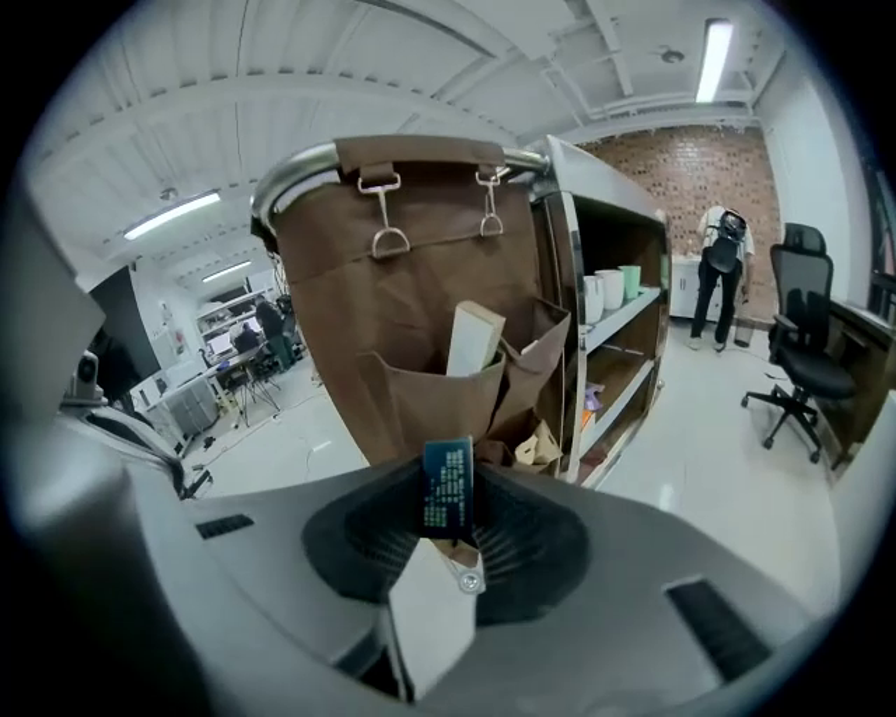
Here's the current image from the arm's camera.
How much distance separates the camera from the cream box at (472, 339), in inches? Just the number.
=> 5.5
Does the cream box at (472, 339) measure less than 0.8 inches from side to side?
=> No
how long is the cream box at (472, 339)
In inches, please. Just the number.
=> 1.9
